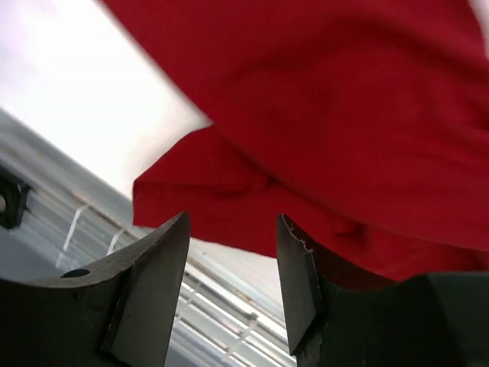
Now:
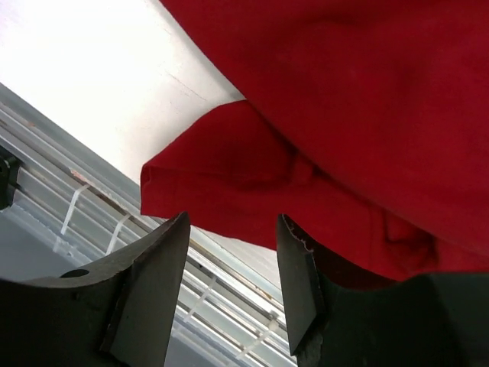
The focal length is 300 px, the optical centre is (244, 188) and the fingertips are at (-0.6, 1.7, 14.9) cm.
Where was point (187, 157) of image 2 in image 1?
[168, 173]
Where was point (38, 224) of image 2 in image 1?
[43, 242]
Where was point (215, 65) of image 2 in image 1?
[190, 98]
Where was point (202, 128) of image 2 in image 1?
[178, 149]
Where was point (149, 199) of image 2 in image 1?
[139, 210]
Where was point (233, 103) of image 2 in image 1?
[202, 129]
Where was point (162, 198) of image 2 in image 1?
[150, 209]
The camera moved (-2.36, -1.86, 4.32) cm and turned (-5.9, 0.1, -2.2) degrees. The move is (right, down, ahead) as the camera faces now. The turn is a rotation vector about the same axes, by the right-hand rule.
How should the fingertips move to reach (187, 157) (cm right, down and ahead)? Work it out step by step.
Same point in image 1: (168, 173)
Lens distortion: small
With the camera's turn undone = (168, 173) rotated by (5.9, -0.1, 2.2) degrees = (168, 139)
Disparity in x = 168 - 187 = -19 px
Pixels from centre = 168 - 244 = -76 px
Depth = (focal length × move right - pixels from centre × move ahead) / disparity = (300 × (-2.36) - (-76) × 4.32) / (-19) = (-708 - (-328.32)) / (-19) = -379.68 / (-19) = 20.0 cm
Right of the camera = (x - centre x) × depth / focal length = (187 - 244) × 20.0 / 300 = -3.8 cm
Down from the camera = (y - centre y) × depth / focal length = (157 - 188) × 20.0 / 300 = -2.1 cm
From the fingertips = (right, down, depth) - fingertips = (-3.8, -2.1, 20.0) - (-0.6, 1.7, 14.9) = (-3.2, -3.8, 5.1) cm
Between the fingers? no
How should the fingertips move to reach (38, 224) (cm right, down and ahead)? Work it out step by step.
Same point in image 1: (43, 242)
Lens distortion: small
With the camera's turn undone = (43, 242) rotated by (5.9, -0.1, 2.2) degrees = (43, 203)
Disparity in y = 203 - 224 = -21 px
Pixels from centre = 203 - 188 = 15 px
Depth = (focal length × move down - pixels from centre × move ahead) / disparity = (300 × (-1.86) - 15 × 4.32) / (-21) = (-558 - 64.8) / (-21) = -622.8 / (-21) = 29.7 cm
Right of the camera ≈ -20.7 cm
Down from the camera ≈ 3.6 cm
From the fingertips = (right, down, depth) - fingertips = (-20.7, 3.6, 29.7) - (-0.6, 1.7, 14.9) = (-20.1, 1.9, 14.8) cm
Between the fingers? no
